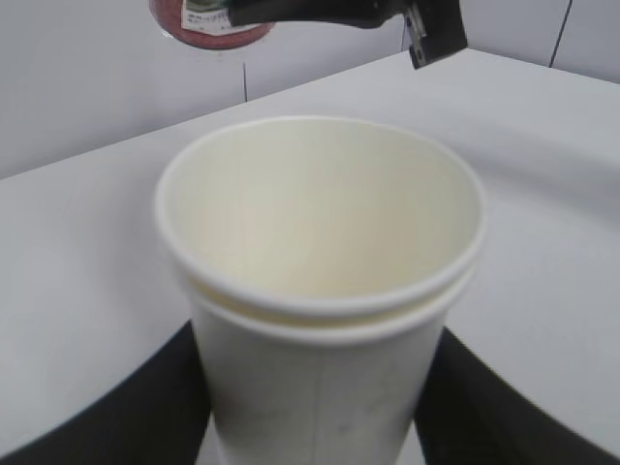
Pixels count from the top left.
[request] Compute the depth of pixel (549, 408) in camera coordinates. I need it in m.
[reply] about 0.21 m
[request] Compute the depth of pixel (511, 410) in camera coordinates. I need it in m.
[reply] about 0.08 m
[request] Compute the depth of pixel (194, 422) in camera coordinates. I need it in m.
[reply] about 0.10 m
